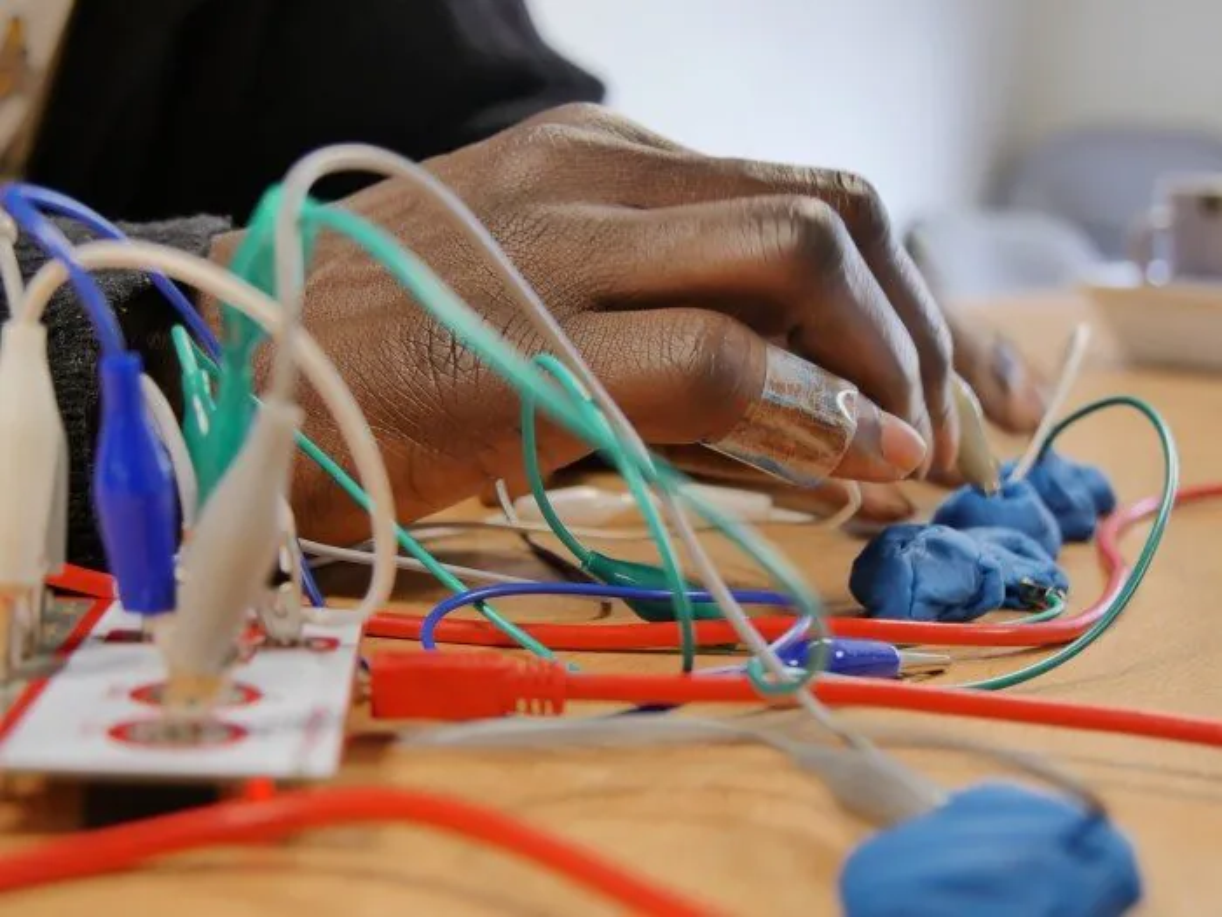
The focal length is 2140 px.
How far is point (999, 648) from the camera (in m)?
0.44
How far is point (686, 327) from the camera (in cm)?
45.1
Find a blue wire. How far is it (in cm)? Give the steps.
Pixel: (599, 594)
Edges: (442, 601), (809, 619)
Apparent size = √((809 − 442)² + (619 − 601)²) = 367 px
Physical size ≈ 7.5 cm
Depth = focal length × physical size / apparent size = 2140 × 7.5 / 367 = 43.7 cm
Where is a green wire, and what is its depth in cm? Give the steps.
Pixel: (545, 400)
Edges: (273, 191), (823, 652)
Apparent size = √((823 − 273)² + (652 − 191)²) = 718 px
Physical size ≈ 11.1 cm
Depth = focal length × physical size / apparent size = 2140 × 11.1 / 718 = 33.1 cm
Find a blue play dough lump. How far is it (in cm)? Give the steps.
Pixel: (947, 572)
Edges: (849, 579), (1057, 566)
Apparent size = √((1057 − 849)² + (579 − 566)²) = 208 px
Physical size ≈ 4.5 cm
Depth = focal length × physical size / apparent size = 2140 × 4.5 / 208 = 46.3 cm
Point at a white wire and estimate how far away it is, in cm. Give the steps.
Pixel: (725, 730)
Edges: (400, 736), (1097, 799)
Apparent size = √((1097 − 400)² + (799 − 736)²) = 700 px
Physical size ≈ 12.0 cm
Depth = focal length × physical size / apparent size = 2140 × 12.0 / 700 = 36.7 cm
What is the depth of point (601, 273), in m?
0.48
